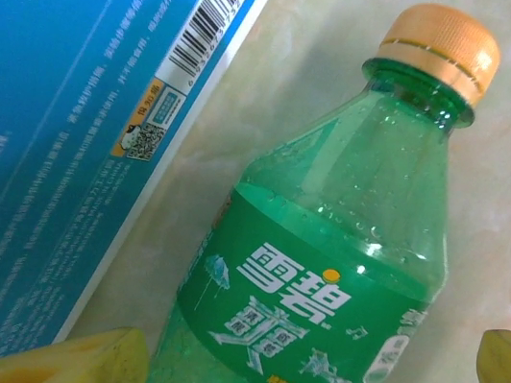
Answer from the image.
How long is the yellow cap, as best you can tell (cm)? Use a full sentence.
Taking its longest dimension, the yellow cap measures about 2.7 centimeters.

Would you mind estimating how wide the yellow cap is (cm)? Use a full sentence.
The breadth of the yellow cap is about 1.6 centimeters.

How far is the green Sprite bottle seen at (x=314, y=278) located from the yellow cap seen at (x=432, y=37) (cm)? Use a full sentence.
Going straight from the green Sprite bottle seen at (x=314, y=278) to the yellow cap seen at (x=432, y=37) covers 6.2 centimeters.

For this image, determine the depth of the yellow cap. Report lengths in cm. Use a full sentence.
From the look of it, the yellow cap is 8.8 centimeters from the camera.

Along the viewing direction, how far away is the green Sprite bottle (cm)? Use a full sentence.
The camera is separated from the green Sprite bottle by 7.6 centimeters.

